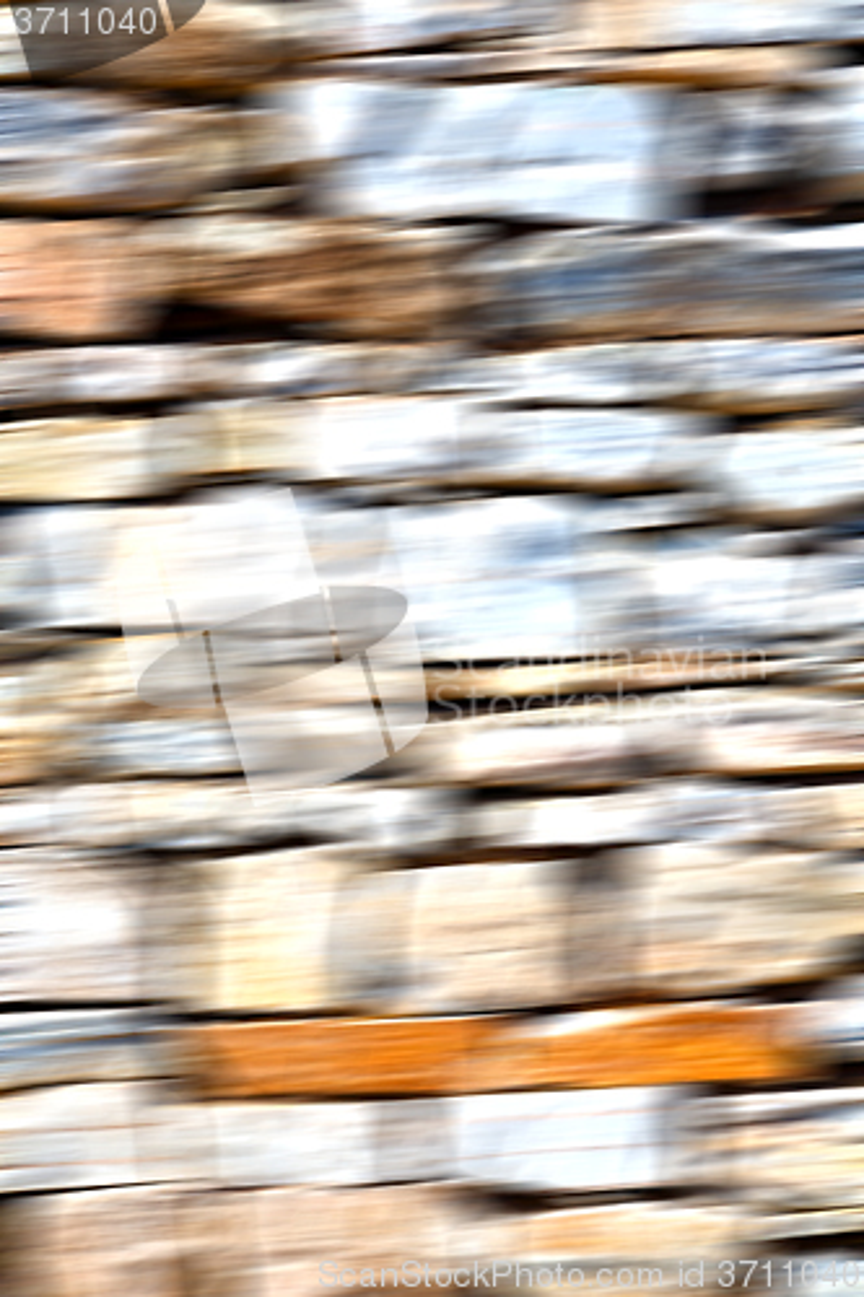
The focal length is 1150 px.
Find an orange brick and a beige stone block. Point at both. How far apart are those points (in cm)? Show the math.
Orange brick: pixel (491, 1051), depth ≈ 82.9 cm
Beige stone block: pixel (258, 932), depth ≈ 82.2 cm
Difference in the image plane ≈ 18.9 cm
Depth difference = 82.9 - 82.2 = 0.7 cm
Total distance = sqrt(difference in the image plane^2 + depth difference^2) = sqrt(18.9^2 + 0.7^2) = 18.9 cm
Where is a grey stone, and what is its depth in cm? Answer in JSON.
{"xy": [491, 151], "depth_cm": 79.5}
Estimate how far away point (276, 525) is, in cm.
80.7
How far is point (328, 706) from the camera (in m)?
0.816
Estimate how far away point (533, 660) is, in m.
0.819
